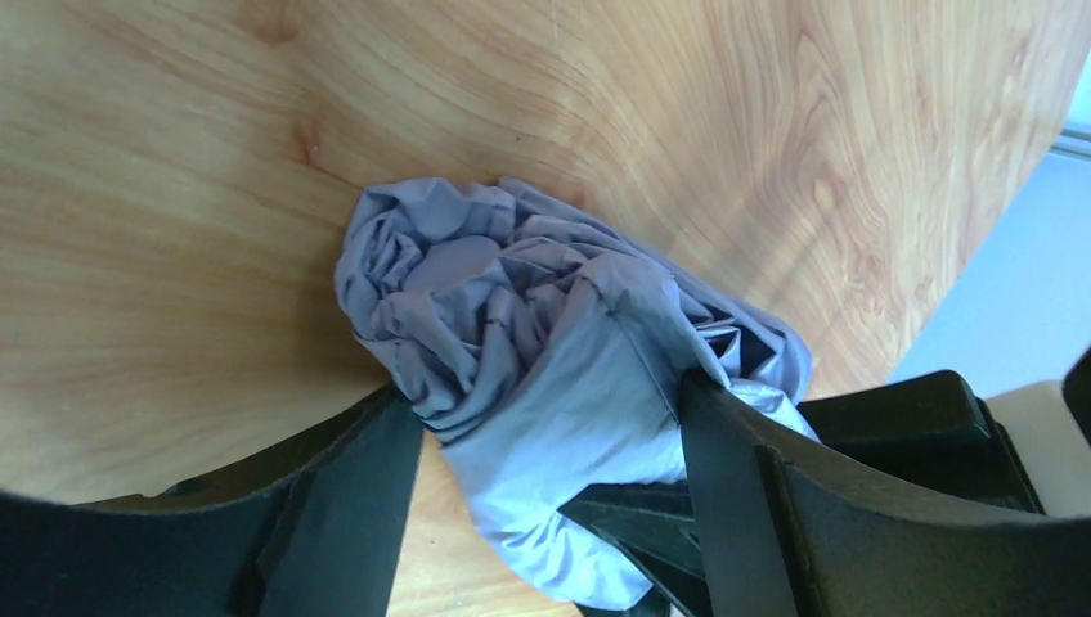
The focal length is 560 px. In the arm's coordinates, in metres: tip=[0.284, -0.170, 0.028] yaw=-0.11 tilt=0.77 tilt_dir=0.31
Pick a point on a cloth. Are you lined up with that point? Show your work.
Cloth: at (535, 327)
Going straight down, the gripper lands at: (550, 378)
Offset right in the picture ≈ -0.011 m
Offset up in the picture ≈ 0.025 m
Picture right, in the arm's axes = (cos(yaw), sin(yaw)) = (cos(-0.11), sin(-0.11)) = (0.994, -0.110)
Picture up, in the arm's axes = (-sin(yaw), cos(yaw)) = (0.110, 0.994)
Move = offset right * picture right + offset up * picture up = -0.011 * (0.994, -0.110) + 0.025 * (0.110, 0.994) = (-0.008, 0.026) m
Target = tip + move = (0.284, -0.170) + (-0.008, 0.026) = (0.276, -0.144) m
Distance to move = sqrt((-0.008)^2 + 0.026^2) = 0.027 m
Lined up (within 0.02 m)? 0.027 >= 0.02, so no
